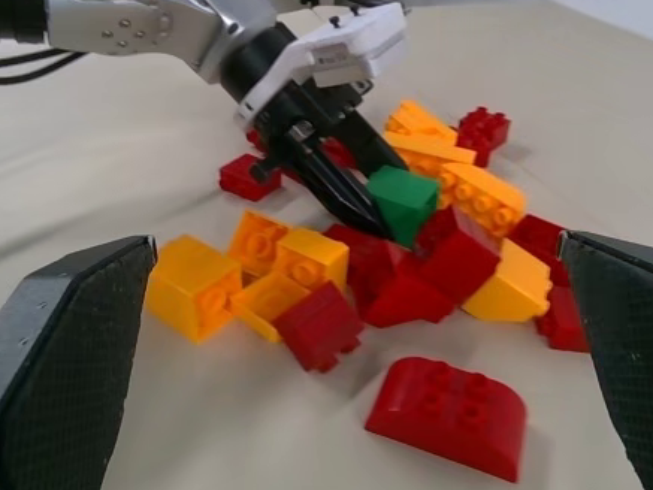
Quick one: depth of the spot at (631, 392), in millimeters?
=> 82 mm.
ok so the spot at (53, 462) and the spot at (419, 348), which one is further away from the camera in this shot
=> The spot at (419, 348).
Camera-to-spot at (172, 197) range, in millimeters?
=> 364 mm.
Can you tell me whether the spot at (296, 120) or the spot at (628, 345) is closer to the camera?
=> The spot at (628, 345).
